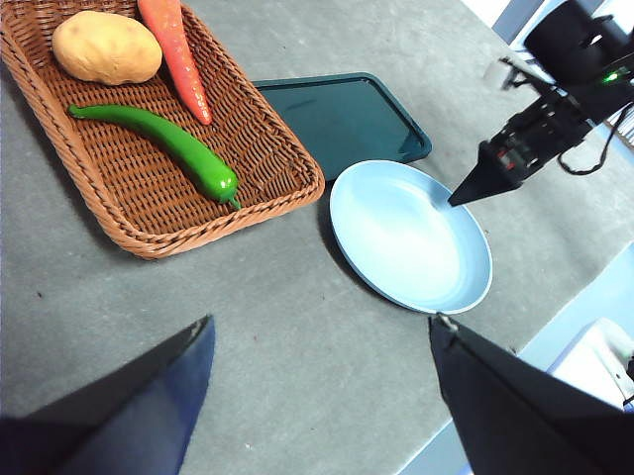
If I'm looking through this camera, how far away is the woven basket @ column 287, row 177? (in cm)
Maybe 43.7 centimetres.
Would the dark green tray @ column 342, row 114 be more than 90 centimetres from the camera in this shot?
No.
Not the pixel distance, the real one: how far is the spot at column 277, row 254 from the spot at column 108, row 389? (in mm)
Best guess: 329 millimetres.
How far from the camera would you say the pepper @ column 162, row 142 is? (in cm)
Its depth is about 39.8 centimetres.
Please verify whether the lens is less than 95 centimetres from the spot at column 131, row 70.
Yes.
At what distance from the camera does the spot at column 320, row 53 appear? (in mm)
Looks like 647 millimetres.
